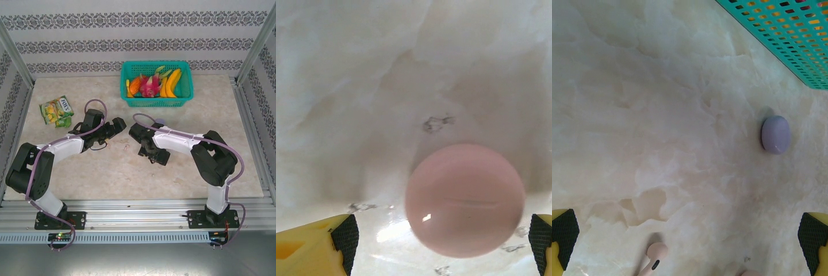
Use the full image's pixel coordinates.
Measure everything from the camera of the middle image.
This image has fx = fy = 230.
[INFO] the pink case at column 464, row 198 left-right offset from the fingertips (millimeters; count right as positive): 8
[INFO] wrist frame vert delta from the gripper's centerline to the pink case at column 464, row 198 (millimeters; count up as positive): 9
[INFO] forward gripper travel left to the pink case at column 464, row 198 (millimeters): 6
